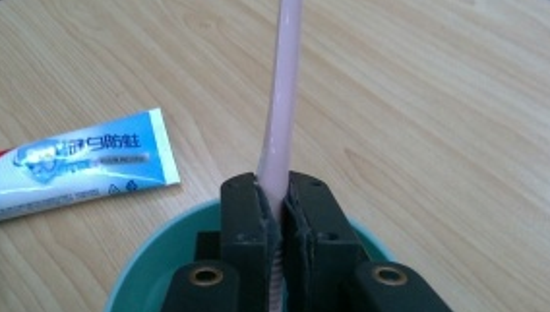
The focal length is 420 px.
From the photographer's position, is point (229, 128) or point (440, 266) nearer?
point (440, 266)

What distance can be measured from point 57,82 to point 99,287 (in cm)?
16.9

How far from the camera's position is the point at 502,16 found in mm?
332

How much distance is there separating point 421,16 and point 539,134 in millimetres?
123

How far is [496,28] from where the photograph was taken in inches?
12.78

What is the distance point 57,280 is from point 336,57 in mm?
232

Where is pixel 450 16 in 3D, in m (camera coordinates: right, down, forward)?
(0.129, -0.103, 0.333)

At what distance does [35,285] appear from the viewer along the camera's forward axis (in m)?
0.21

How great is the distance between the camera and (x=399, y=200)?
0.24 meters

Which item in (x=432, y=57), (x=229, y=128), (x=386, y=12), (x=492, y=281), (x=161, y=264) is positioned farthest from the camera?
(x=386, y=12)

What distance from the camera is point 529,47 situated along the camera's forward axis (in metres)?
0.31

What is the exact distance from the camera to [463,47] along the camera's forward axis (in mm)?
313

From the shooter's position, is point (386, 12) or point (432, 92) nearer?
point (432, 92)

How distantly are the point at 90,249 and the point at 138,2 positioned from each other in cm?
22.3

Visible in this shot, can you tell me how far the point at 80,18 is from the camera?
0.35 metres

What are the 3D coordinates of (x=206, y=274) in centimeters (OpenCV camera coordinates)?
(-1.2, 2.0, 7.0)

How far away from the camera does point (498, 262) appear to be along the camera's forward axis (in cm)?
22.2

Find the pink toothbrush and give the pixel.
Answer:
[283,76]
